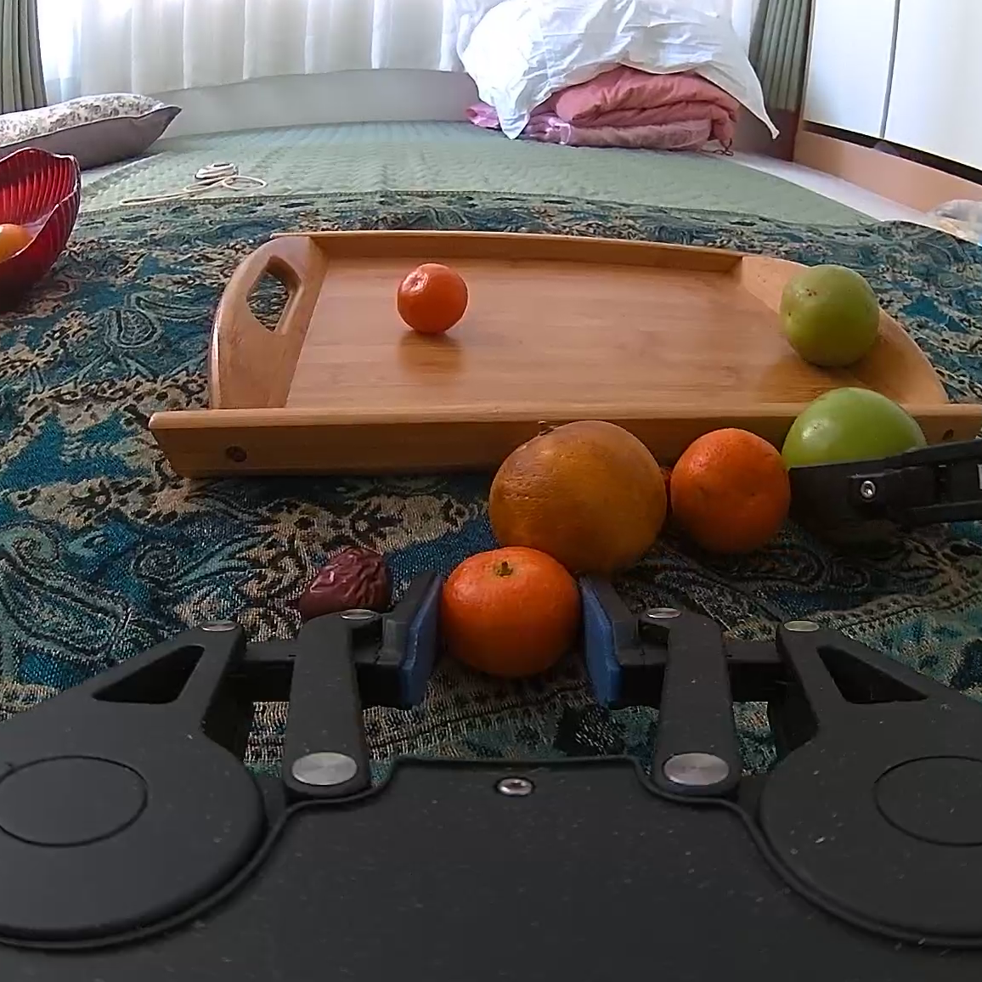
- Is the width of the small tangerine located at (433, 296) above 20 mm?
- yes
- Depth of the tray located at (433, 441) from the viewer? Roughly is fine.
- approximately 216 mm
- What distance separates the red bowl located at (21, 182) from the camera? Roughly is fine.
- approximately 415 mm
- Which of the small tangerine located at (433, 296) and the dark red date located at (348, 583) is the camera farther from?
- the small tangerine
